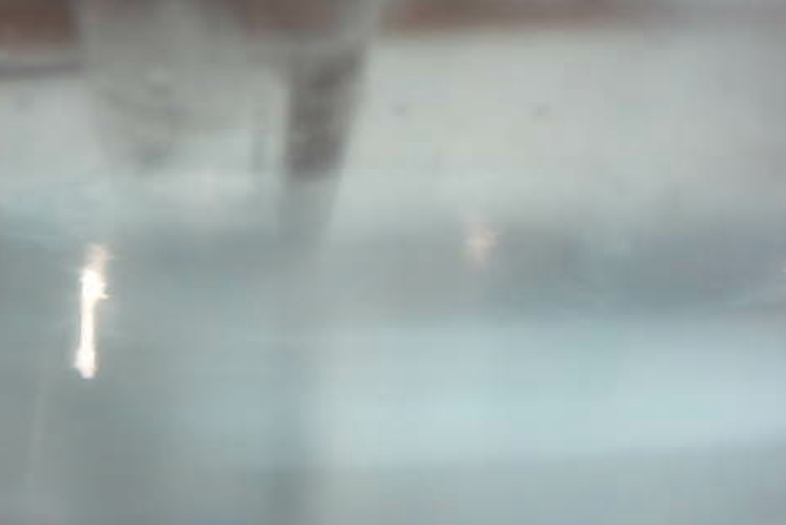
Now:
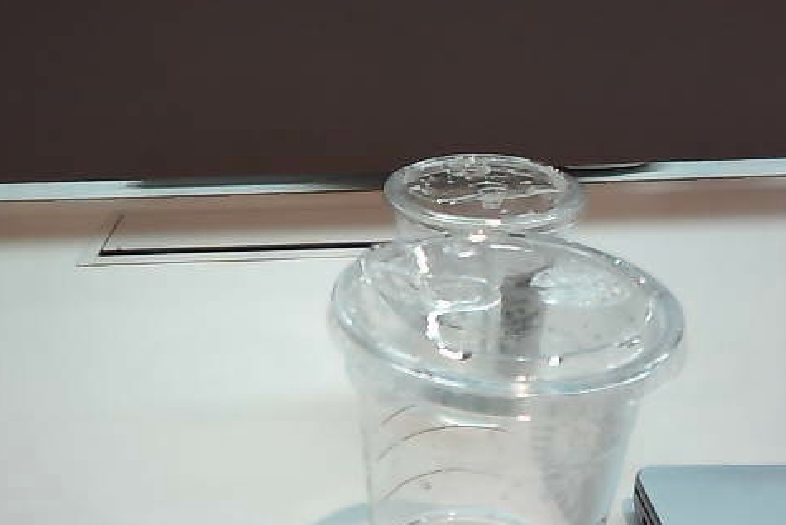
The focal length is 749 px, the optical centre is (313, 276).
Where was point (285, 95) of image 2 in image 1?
out of view
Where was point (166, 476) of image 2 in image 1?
out of view
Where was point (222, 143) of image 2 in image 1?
out of view
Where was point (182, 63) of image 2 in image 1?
out of view
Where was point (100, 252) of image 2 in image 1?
out of view
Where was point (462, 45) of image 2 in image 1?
out of view
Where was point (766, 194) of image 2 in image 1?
out of view
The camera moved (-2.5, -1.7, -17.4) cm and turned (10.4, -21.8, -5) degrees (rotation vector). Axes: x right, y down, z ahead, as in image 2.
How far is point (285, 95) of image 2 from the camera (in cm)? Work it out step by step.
Same point in image 1: out of view, so can't triangulate
Estimated depth: about 67.1 cm
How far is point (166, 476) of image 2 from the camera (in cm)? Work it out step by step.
Same point in image 1: out of view, so can't triangulate
Estimated depth: about 37.0 cm
